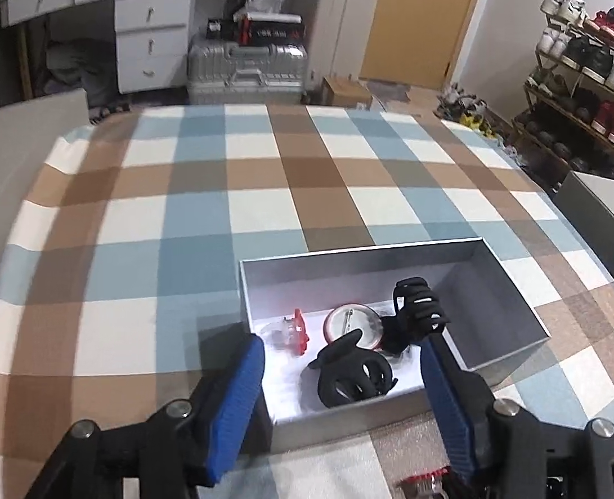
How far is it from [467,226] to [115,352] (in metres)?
0.36

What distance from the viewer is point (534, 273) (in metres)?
0.32

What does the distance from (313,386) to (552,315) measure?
24.8 cm

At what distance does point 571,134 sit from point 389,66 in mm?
1273

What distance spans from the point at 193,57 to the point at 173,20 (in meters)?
0.29

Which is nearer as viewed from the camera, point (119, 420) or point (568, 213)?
point (119, 420)

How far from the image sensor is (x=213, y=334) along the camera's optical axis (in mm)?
230

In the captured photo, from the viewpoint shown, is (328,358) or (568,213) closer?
(328,358)

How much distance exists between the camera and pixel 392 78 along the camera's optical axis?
2103 millimetres

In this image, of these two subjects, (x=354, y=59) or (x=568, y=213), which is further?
(x=354, y=59)

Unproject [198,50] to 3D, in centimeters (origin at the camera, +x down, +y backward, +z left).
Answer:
(-75.0, -112.0, 42.8)

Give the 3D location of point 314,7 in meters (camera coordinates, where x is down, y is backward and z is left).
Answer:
(-1.072, -1.267, -0.004)

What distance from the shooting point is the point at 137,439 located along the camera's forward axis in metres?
0.07

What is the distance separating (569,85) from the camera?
3.794 feet

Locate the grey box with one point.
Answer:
(502,301)

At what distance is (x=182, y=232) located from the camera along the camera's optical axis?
29.4cm

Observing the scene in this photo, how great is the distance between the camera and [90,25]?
1.29 meters

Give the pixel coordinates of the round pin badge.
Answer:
(352, 327)

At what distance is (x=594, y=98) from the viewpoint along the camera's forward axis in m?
1.02
